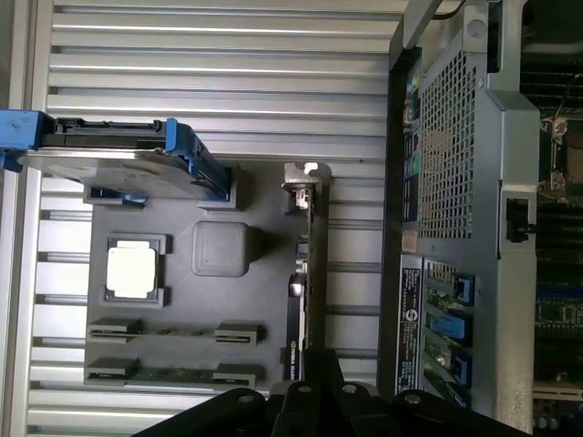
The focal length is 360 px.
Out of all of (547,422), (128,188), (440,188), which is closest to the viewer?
(440,188)

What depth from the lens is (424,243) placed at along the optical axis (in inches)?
9.93

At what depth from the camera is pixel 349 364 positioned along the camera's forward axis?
320mm

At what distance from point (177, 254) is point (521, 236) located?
10.29 inches

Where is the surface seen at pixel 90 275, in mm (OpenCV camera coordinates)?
(-180, 47, 321)

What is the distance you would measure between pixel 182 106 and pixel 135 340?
0.22 metres

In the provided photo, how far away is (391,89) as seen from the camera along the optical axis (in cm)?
31.5

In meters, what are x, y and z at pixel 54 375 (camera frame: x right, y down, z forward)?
(-0.219, 0.141, 0.328)

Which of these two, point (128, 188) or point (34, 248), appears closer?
point (128, 188)

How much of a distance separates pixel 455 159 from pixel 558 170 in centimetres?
16.9

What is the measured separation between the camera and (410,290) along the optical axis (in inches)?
11.88

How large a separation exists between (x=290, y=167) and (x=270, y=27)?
0.668 feet

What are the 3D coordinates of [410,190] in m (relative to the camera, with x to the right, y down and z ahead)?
(0.097, -0.026, 0.291)

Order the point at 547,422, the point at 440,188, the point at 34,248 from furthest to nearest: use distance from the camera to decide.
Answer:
the point at 34,248 → the point at 547,422 → the point at 440,188

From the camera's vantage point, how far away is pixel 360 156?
12.91 inches

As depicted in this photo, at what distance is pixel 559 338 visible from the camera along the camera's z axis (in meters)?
0.30

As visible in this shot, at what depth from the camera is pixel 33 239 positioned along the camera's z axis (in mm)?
331

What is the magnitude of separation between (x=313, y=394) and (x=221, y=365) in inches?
9.16

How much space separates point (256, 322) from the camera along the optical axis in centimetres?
31.7

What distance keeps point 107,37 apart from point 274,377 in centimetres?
35.3

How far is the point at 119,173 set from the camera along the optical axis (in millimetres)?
218

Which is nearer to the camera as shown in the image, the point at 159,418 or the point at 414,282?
the point at 414,282
